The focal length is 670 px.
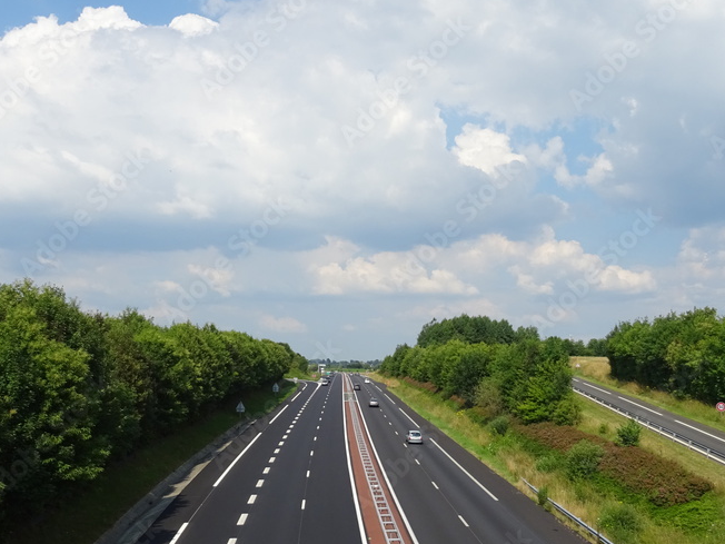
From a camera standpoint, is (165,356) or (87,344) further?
(165,356)

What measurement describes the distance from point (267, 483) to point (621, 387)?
57407 millimetres

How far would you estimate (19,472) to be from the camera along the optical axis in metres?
19.2

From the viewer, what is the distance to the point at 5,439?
18.8 meters

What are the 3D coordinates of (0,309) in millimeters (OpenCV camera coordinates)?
(-13258, 1404, 23865)

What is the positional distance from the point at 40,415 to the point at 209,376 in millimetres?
32490

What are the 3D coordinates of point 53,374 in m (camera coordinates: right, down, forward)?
(-9.75, 3.25, 20.57)

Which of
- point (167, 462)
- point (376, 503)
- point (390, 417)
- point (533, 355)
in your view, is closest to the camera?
point (376, 503)

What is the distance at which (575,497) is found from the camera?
31972 millimetres

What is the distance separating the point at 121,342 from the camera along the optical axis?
35366 mm

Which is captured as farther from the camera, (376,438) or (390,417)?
(390,417)

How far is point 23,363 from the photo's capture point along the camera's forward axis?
66.8 ft

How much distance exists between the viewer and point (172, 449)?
41.2 meters

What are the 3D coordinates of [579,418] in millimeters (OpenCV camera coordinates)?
(15083, 10300, 47053)

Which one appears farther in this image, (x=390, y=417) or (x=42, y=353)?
(x=390, y=417)

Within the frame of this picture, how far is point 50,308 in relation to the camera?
26.5 metres

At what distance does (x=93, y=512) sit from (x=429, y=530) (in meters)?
13.4

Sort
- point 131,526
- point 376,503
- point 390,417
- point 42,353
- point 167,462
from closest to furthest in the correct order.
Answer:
point 42,353 → point 131,526 → point 376,503 → point 167,462 → point 390,417

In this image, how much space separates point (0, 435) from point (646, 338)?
6968cm

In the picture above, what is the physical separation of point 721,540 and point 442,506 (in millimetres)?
11011

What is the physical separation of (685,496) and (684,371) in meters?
40.4

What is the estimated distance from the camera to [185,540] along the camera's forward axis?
23995 millimetres

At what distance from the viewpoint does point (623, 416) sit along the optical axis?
180 ft
